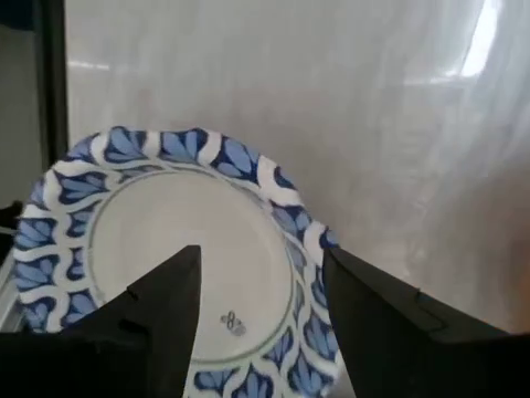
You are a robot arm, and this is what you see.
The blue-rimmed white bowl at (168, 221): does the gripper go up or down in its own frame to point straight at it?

Down.

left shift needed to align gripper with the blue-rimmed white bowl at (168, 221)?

yep

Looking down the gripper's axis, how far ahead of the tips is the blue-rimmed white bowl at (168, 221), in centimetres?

About 7.8 centimetres.

